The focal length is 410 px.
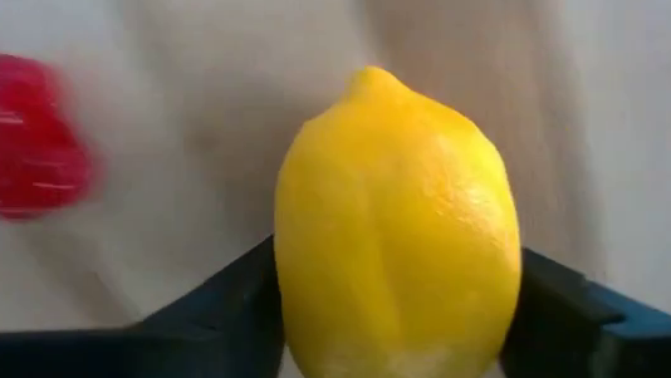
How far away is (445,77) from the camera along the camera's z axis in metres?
0.099

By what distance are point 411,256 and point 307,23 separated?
58 millimetres

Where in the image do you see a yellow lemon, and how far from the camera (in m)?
(397,239), 0.069 m

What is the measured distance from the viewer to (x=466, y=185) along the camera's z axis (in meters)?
0.069

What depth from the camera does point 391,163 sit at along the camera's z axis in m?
0.069

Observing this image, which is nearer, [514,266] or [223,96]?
[514,266]

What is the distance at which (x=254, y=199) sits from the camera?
10.9 cm

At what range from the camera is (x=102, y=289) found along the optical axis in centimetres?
11.8

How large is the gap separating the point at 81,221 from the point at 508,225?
105mm

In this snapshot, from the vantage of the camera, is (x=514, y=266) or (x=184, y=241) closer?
(x=514, y=266)

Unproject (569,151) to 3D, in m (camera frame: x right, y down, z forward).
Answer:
(0.064, -0.010, 0.108)

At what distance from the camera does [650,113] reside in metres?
0.105

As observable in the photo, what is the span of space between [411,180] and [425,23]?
0.046m

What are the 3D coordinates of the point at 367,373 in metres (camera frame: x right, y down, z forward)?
(0.006, 0.034, 0.075)

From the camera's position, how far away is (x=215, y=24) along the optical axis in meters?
0.092

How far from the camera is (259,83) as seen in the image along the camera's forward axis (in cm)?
9.8

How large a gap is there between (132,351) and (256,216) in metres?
0.072
